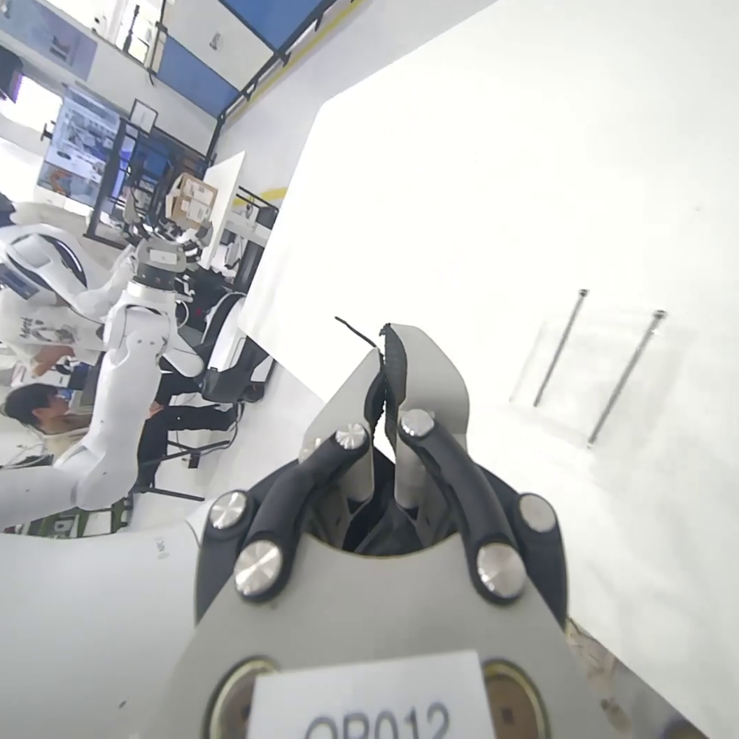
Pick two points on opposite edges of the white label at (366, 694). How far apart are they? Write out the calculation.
True size ≈ 3.3 cm
Opposite edges: (253, 694), (486, 694)
Size in pixels = 486 − 253 = 233 px
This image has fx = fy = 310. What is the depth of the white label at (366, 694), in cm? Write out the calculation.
Distance from the camera = focal length × true size / size in pixels = 310 × 3.3 / 233 = 4.4 cm
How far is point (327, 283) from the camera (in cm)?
55.8
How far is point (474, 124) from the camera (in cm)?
39.6
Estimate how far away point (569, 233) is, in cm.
28.4
